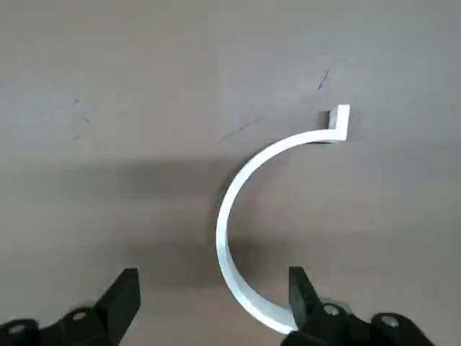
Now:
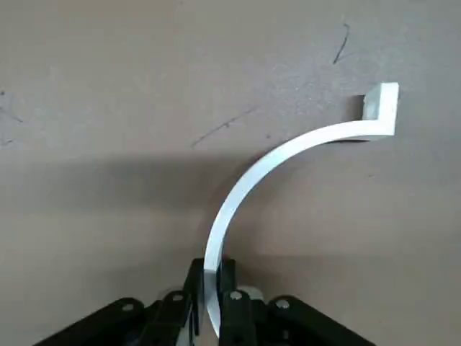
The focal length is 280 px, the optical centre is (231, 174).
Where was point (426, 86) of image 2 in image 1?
[378, 108]
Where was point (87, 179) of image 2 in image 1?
[136, 166]
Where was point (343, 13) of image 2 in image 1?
[323, 55]
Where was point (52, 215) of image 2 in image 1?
[108, 192]
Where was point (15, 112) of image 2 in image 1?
[84, 115]
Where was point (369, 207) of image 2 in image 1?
[337, 190]
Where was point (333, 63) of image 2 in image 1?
[318, 89]
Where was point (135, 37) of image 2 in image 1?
[176, 65]
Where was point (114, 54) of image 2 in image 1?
[160, 76]
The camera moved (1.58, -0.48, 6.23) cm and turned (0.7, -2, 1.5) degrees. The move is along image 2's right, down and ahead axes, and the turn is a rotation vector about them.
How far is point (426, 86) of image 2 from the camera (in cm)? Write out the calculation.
Match in image 1: (378, 108)
Lens distortion: small
Without the rotation = (378, 108) rotated by (-0.7, 2, -1.5) degrees = (388, 106)
Shift in x = 388 - 426 = -38 px
Pixels from centre = 388 - 231 = 157 px
Depth = (focal length * move right - pixels from centre * move ahead) / shift = (280 * 1.58 - 157 * 6.23) / (-38) = (442.4 - 978.11) / (-38) = -535.71 / (-38) = 14.1 cm
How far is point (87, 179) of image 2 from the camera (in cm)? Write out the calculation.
Match in image 1: (136, 166)
Lens distortion: small
Without the rotation = (136, 166) rotated by (-0.7, 2, -1.5) degrees = (147, 172)
Shift in x = 147 - 87 = 60 px
Pixels from centre = 147 - 231 = -84 px
Depth = (focal length * move right - pixels from centre * move ahead) / shift = (280 * 1.58 - (-84) * 6.23) / 60 = (442.4 - (-523.32)) / 60 = 965.72 / 60 = 16.1 cm
